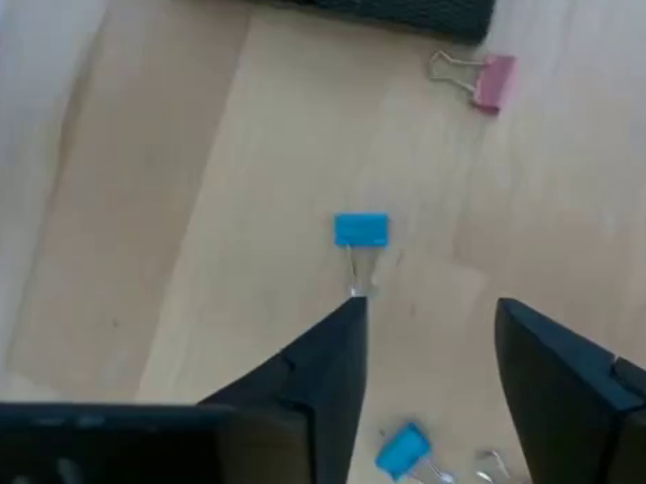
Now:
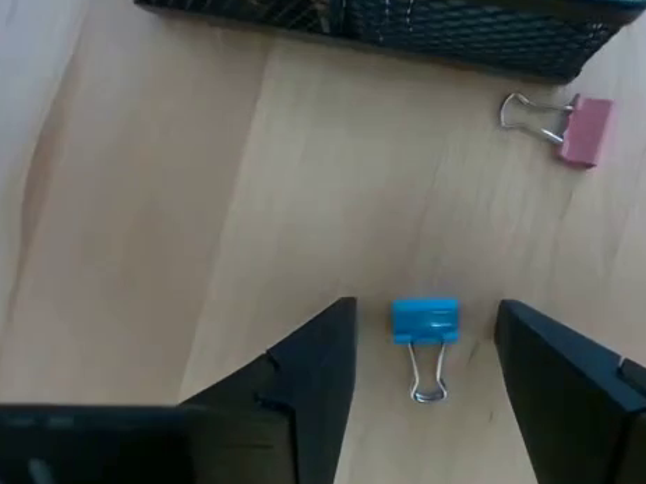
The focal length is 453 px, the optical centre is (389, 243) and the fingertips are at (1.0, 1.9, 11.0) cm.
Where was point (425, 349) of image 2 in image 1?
[362, 253]
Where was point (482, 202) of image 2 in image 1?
[411, 141]
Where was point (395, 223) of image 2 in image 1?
[343, 155]
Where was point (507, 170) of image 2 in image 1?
[433, 114]
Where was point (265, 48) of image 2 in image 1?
[247, 12]
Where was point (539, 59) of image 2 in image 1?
[459, 21]
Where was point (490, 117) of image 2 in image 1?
[420, 72]
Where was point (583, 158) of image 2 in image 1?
[492, 104]
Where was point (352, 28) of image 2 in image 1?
out of view
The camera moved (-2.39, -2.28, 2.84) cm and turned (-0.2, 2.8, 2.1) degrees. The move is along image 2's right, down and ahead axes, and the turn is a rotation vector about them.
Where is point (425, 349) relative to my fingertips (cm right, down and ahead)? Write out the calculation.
In image 1: (362, 253)
Lens distortion: small
With the camera's turn undone = (362, 253) rotated by (0.2, -2.8, -2.1) degrees = (340, 253)
Parallax in y = 253 - 349 = -96 px
Pixels from centre = 253 - 243 = 10 px
Depth = (focal length * move down - pixels from centre * move ahead) / parallax = (453 * (-2.28) - 10 * 2.84) / (-96) = (-1032.84 - 28.4) / (-96) = -1061.24 / (-96) = 11.1 cm
Right of the camera = (x - centre x) * depth / focal length = (425 - 389) * 11.1 / 453 = 0.9 cm
Down from the camera = (y - centre y) * depth / focal length = (349 - 243) * 11.1 / 453 = 2.6 cm
Offset = (right, down, depth) - fingertips = (0.9, 2.6, 11.1) - (1.0, 1.9, 11.0) = (-0.1, 0.7, 0.1) cm
If I closed now, would that point be between the fingertips? yes
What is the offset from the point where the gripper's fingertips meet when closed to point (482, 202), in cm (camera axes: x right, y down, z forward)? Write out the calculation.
In image 1: (411, 141)
Lens distortion: small
With the camera's turn undone = (411, 141) rotated by (0.2, -2.8, -2.1) degrees = (385, 139)
Parallax in x = 385 - 482 = -97 px
Pixels from centre = 385 - 389 = -4 px
Depth = (focal length * move right - pixels from centre * move ahead) / parallax = (453 * (-2.39) - (-4) * 2.84) / (-97) = (-1082.67 - (-11.36)) / (-97) = -1071.31 / (-97) = 11.0 cm
Right of the camera = (x - centre x) * depth / focal length = (482 - 389) * 11.0 / 453 = 2.3 cm
Down from the camera = (y - centre y) * depth / focal length = (202 - 243) * 11.0 / 453 = -1.0 cm
Offset = (right, down, depth) - fingertips = (2.3, -1.0, 11.0) - (1.0, 1.9, 11.0) = (1.3, -2.9, 0.0) cm
If I closed now, would that point be between the fingertips? no
